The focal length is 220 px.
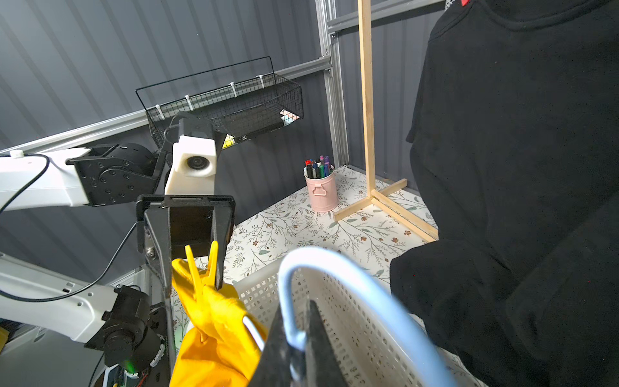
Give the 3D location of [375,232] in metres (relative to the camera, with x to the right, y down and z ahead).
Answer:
(0.200, 0.104, 0.574)

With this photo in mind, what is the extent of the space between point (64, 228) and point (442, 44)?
0.895 meters

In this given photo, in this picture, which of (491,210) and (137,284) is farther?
(137,284)

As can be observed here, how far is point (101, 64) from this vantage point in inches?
18.87

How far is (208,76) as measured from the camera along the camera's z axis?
588 mm

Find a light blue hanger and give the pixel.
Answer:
(334, 262)

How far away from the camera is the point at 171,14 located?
511mm

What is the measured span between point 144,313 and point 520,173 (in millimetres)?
586

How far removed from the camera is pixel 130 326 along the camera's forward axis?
35.3 cm

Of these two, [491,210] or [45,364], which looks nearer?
[491,210]

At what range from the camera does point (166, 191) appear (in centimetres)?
22.9

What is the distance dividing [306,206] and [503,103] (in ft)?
1.785

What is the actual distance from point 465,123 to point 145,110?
67.1cm

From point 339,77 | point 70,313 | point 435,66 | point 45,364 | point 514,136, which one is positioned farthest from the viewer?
point 339,77

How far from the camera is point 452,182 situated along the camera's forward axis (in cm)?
36.6

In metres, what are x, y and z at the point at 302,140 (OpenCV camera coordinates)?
(0.010, -0.173, 0.815)

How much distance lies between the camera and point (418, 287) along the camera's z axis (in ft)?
1.321

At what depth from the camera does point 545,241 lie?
21.9 cm
